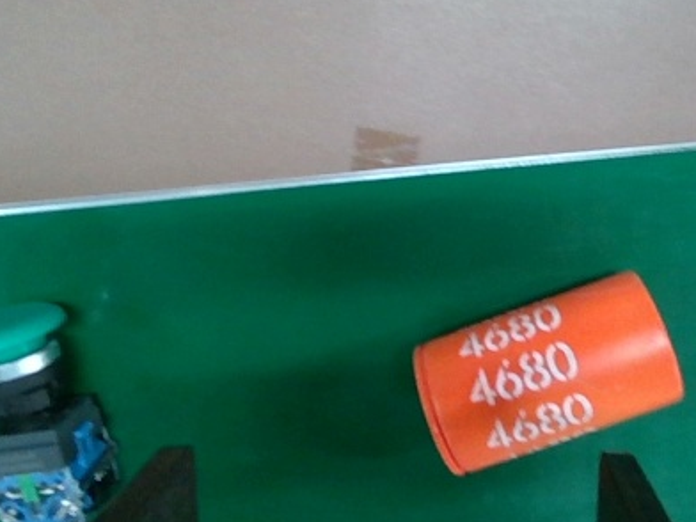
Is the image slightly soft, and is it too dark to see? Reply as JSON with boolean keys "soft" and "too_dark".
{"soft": true, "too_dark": false}
Width of the orange cylinder at (x=549, y=371) please. (Unit: m) Digits only.
0.05
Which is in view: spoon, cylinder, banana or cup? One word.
Cylinder
Figure out the length of the orange cylinder at (x=549, y=371). (Unit: m) Digits only.
0.08
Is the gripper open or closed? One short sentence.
The gripper is open.
